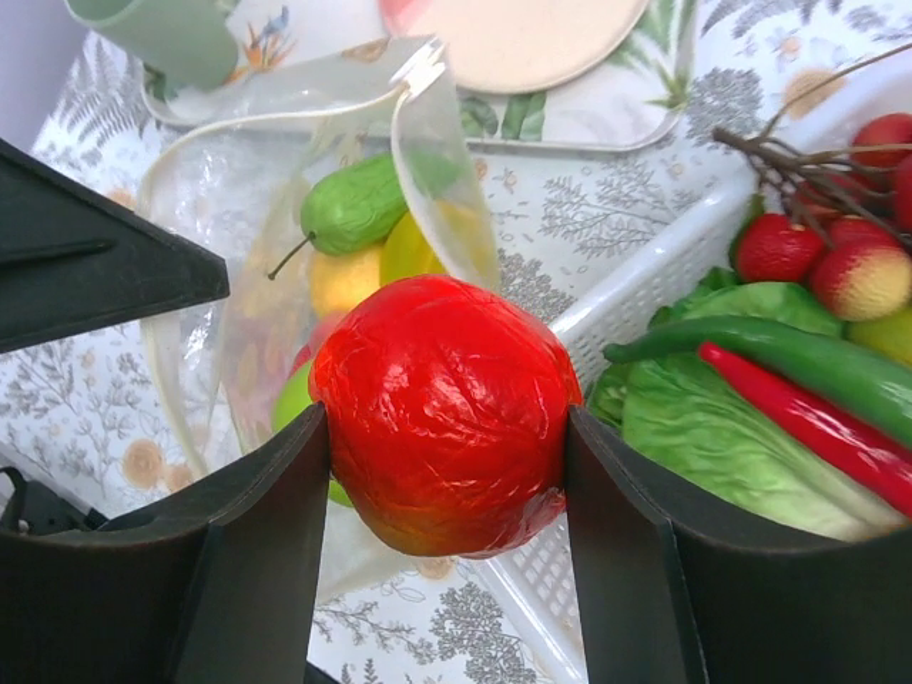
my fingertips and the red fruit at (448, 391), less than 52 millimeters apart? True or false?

true

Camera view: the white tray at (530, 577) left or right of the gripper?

right

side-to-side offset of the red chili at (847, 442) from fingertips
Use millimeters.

174 millimeters to the right

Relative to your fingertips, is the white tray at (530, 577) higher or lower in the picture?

lower

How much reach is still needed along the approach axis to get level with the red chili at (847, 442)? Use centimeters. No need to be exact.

approximately 5 centimeters

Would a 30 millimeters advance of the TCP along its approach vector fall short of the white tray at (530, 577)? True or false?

false

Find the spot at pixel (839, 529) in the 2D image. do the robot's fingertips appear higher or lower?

higher

